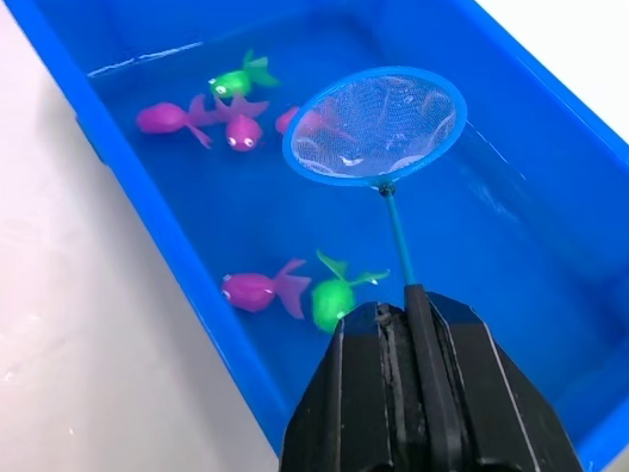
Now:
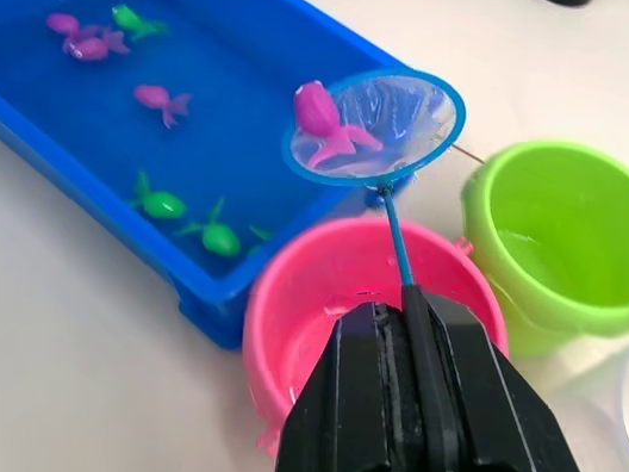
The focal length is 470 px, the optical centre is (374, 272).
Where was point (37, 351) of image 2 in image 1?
out of view
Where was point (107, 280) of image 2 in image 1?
[202, 405]
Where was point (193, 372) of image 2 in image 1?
out of view
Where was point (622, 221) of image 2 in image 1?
out of view
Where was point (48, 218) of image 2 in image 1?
[149, 295]
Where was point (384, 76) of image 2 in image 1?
moved
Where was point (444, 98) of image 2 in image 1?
moved
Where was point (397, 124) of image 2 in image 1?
moved
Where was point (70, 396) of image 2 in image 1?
out of view
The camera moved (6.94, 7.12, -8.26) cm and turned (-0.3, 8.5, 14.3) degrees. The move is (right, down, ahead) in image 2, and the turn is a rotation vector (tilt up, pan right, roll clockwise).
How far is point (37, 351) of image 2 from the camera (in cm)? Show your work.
Same point in image 1: out of view, so can't triangulate
Estimated depth ≈ 24.9 cm
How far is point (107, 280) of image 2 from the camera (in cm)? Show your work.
Same point in image 1: (202, 405)
Lens distortion: small
With the camera's turn undone = (202, 405) rotated by (0.3, -8.5, -14.3) degrees = (161, 460)
Disparity in y = 460 − 280 = 180 px
Pixels from centre = 460 − 272 = 188 px
Depth = (focal length × move down − pixels from centre × move ahead) ÷ disparity = (470 × 7.12 − 188 × (-8.26)) ÷ 180 = (3346.4 − (-1552.88)) ÷ 180 = 4899.28 ÷ 180 = 27.2 cm
